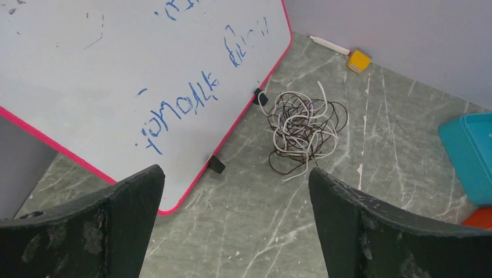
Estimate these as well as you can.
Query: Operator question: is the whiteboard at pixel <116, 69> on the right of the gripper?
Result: no
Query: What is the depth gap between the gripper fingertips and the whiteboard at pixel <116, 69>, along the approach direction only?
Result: 5 inches
